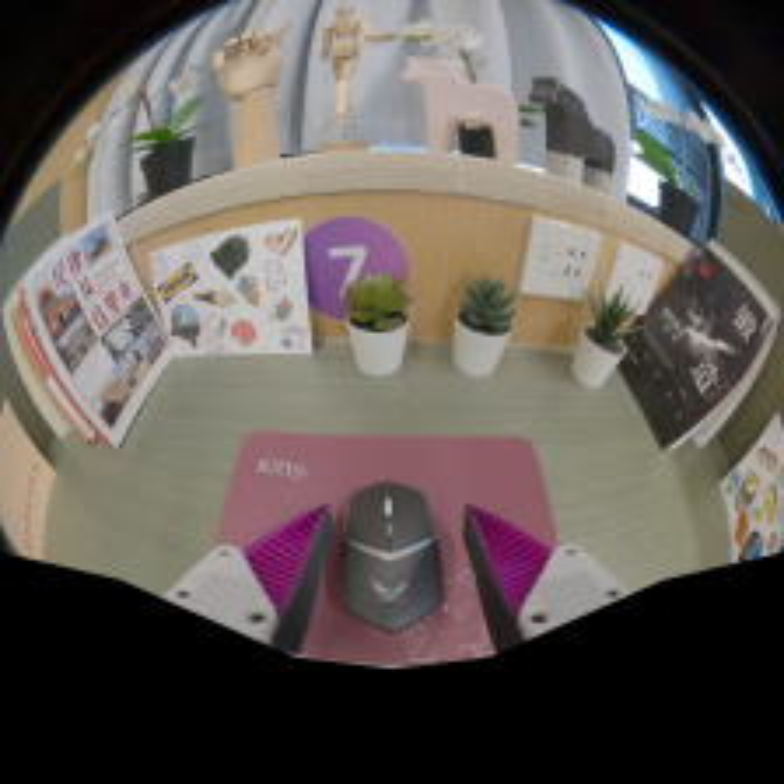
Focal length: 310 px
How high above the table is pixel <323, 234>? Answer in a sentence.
It's 0.131 m up.
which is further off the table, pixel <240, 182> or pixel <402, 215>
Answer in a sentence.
Pixel <240, 182> is higher.
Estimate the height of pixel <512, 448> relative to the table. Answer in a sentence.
It's 0.000 m up.
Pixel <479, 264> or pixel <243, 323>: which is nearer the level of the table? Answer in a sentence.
It's pixel <243, 323>.
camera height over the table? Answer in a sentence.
The camera is at 0.218 m.
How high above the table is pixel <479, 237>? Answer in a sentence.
It's 0.131 m up.
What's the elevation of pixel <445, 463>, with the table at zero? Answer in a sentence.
It's 0.000 m up.
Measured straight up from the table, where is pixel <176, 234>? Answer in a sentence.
It's 0.163 m up.
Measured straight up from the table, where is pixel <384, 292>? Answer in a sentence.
Its height is 0.086 m.
